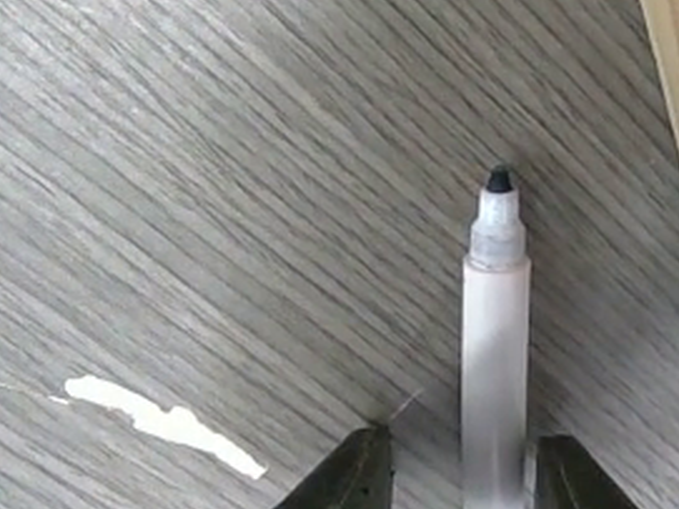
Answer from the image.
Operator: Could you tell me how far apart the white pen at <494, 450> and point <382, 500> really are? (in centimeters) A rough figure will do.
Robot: ~2 cm.
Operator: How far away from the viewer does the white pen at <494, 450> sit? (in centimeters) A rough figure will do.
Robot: ~14 cm.
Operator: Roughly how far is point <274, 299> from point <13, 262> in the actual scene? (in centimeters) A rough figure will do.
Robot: ~3 cm.
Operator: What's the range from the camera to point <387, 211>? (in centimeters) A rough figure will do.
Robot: ~13 cm.
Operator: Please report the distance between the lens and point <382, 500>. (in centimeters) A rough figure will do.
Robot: ~13 cm.
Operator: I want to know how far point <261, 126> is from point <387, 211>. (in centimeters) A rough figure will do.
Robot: ~2 cm.
